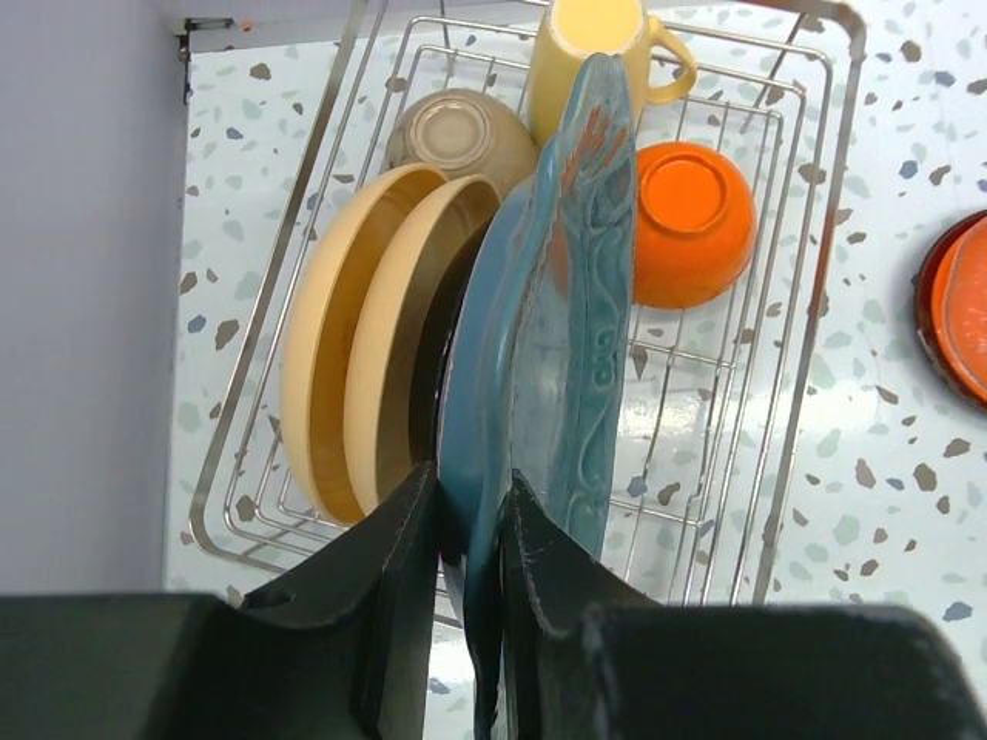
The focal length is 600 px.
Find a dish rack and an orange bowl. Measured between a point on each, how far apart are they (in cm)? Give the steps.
Dish rack: at (717, 378), depth ≈ 42.9 cm
Orange bowl: at (694, 247), depth ≈ 37.7 cm
Offset across the image ≈ 8.9 cm
Depth offset = 42.9 - 37.7 = 5.2 cm
Total distance = sqrt(offset across the image^2 + depth offset^2) = sqrt(8.9^2 + 5.2^2) = 10.3 cm
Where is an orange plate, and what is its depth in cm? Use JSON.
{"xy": [961, 276], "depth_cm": 40.7}
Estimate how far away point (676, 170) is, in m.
0.373
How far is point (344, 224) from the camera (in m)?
0.249
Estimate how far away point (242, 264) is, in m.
0.467
